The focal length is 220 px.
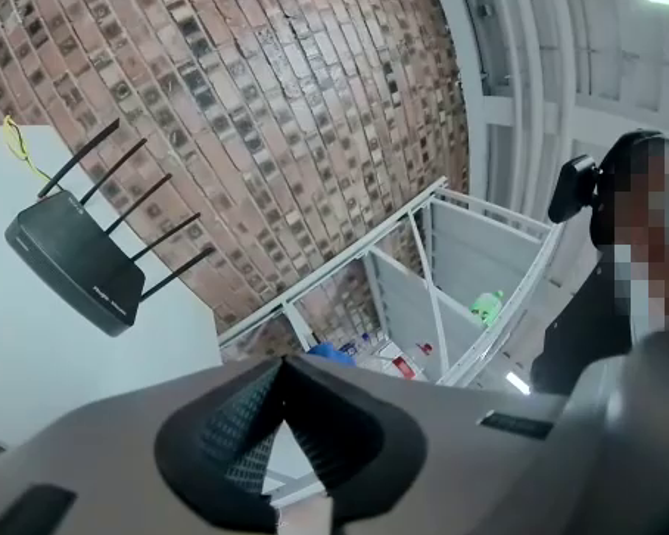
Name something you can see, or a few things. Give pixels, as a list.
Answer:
- router (77,261)

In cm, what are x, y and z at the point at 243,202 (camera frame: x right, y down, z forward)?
(-29.3, -21.2, 66.3)

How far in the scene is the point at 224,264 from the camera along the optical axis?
734 mm

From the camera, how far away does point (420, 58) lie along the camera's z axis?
29.71 inches

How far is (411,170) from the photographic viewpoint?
1.034 metres

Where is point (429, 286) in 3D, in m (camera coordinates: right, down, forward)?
(0.321, 0.067, 0.755)

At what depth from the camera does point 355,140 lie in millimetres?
784

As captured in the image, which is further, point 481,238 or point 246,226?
point 481,238

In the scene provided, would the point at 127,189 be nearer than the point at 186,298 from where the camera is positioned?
Yes

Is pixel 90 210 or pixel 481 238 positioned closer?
pixel 90 210

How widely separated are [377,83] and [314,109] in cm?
31.8

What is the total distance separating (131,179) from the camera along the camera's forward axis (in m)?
0.428

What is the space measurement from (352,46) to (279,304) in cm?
103.4

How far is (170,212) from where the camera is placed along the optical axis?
0.541 metres

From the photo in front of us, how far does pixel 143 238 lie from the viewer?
524 millimetres

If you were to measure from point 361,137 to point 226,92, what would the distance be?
52.6 cm

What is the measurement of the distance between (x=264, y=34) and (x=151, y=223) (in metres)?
0.682

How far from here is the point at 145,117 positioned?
37.2 centimetres
